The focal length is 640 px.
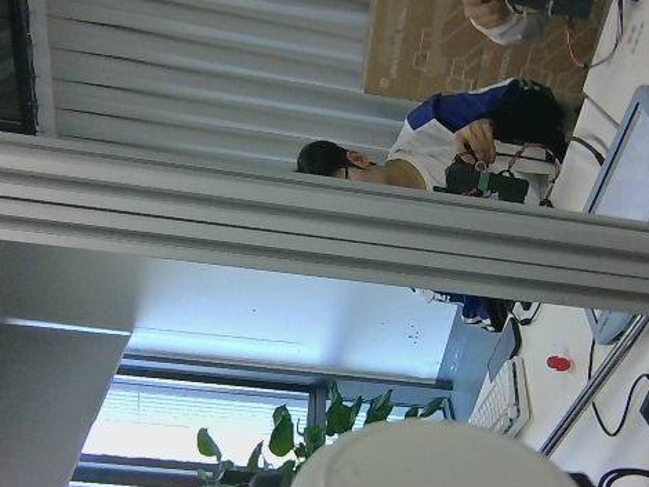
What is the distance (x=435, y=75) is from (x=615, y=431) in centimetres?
220.6

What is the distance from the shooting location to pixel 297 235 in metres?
0.414

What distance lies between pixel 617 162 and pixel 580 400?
333mm

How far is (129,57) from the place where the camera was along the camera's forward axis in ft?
10.960

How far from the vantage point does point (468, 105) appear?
1518mm

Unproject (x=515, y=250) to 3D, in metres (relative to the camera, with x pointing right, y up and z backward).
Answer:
(0.126, -0.004, -0.416)

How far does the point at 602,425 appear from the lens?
86.5 cm

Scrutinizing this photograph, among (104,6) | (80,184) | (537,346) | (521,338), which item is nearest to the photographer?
(80,184)

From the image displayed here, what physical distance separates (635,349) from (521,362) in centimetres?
39.3

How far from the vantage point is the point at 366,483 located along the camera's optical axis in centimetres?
12.0

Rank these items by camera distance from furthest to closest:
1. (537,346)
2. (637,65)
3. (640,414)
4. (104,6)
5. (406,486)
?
(104,6), (537,346), (637,65), (640,414), (406,486)

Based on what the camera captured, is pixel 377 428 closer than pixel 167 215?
Yes

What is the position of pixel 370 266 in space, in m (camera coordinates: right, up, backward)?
(0.031, -0.016, -0.427)

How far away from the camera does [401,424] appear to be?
0.140 meters

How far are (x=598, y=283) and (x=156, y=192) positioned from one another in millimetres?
297

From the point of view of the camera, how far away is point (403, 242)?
0.415 metres

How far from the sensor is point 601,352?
35.32 inches

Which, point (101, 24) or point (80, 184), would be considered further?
point (101, 24)

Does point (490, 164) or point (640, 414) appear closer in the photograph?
point (640, 414)

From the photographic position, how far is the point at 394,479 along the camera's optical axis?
0.398 feet

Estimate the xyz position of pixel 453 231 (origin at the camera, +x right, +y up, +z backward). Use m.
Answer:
(0.084, 0.008, -0.416)

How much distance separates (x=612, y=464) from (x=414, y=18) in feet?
7.371
